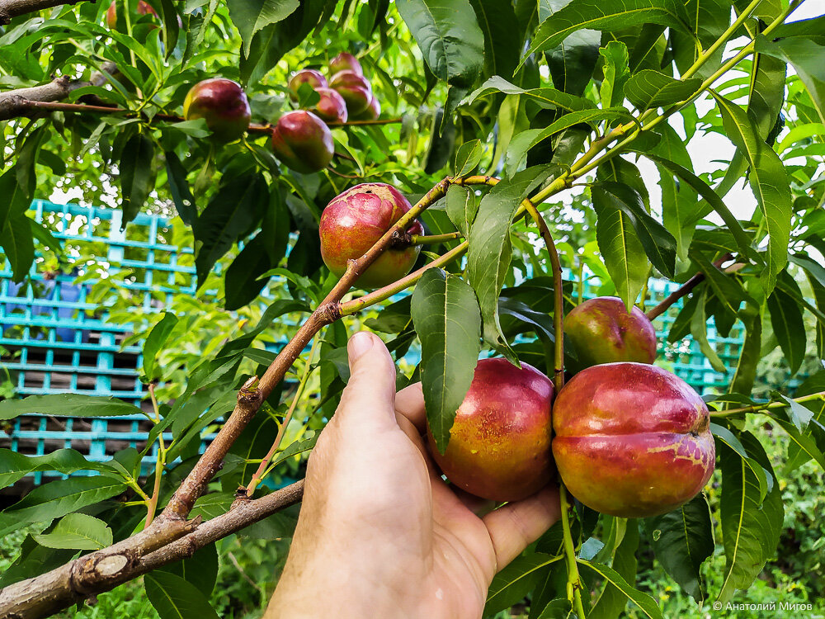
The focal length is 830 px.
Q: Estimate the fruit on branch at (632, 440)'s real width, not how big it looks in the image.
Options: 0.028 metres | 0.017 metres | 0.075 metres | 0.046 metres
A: 0.075 metres
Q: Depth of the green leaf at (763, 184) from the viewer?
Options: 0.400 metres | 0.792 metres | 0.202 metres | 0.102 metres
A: 0.400 metres
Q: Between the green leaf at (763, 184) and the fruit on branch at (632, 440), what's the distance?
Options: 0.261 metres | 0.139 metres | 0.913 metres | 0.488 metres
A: 0.139 metres
